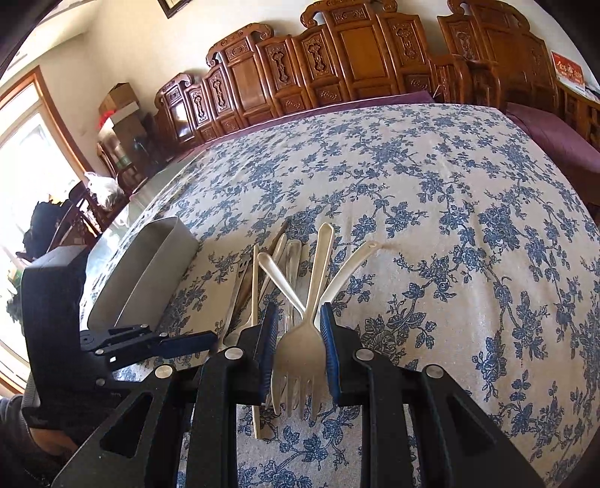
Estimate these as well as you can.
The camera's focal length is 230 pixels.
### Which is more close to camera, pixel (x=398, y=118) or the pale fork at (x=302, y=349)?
the pale fork at (x=302, y=349)

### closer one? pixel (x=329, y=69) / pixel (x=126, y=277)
pixel (x=126, y=277)

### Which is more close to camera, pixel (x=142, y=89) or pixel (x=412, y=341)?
pixel (x=412, y=341)

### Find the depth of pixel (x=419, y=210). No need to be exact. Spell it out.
nine inches

